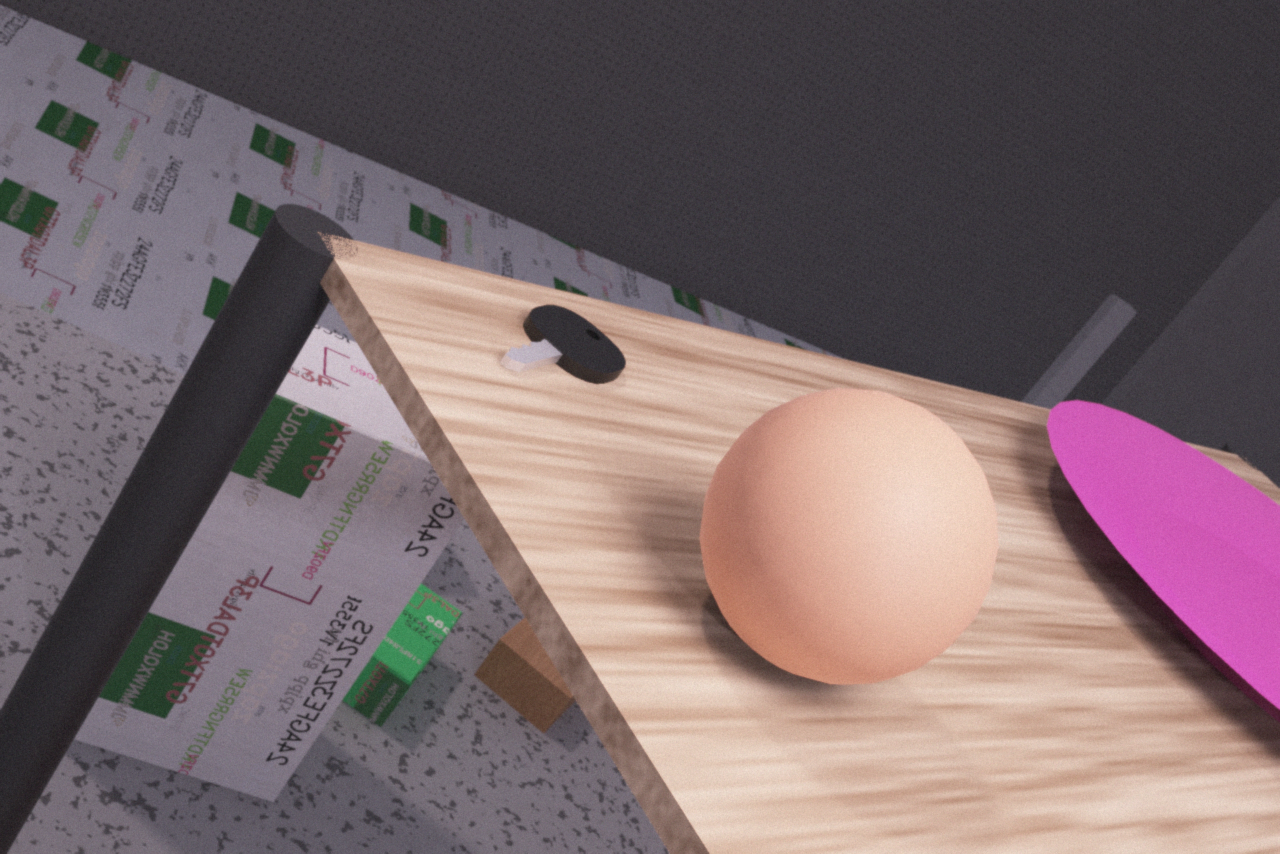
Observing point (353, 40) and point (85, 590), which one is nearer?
point (85, 590)

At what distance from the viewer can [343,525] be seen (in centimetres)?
57.1

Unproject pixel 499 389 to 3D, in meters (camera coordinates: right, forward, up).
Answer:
(-0.030, 0.338, 0.008)

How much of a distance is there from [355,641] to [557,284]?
308.6 centimetres

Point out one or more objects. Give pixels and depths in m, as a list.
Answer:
- box (282, 583): 0.581 m

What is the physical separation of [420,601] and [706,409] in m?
0.388

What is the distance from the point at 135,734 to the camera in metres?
0.610

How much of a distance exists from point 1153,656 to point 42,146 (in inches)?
107.08

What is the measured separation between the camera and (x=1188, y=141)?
4301mm

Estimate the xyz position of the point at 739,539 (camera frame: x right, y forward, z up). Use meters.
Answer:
(0.018, 0.288, -0.020)

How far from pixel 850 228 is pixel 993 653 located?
383.9 centimetres

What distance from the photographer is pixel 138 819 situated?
0.595 metres

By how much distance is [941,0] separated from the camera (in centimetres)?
380.2

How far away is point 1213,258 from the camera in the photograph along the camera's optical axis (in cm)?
460.1

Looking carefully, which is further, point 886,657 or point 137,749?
point 137,749

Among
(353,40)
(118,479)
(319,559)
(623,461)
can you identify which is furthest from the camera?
(353,40)

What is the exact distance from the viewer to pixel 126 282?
2.609 meters

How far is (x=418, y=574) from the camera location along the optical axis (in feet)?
1.927
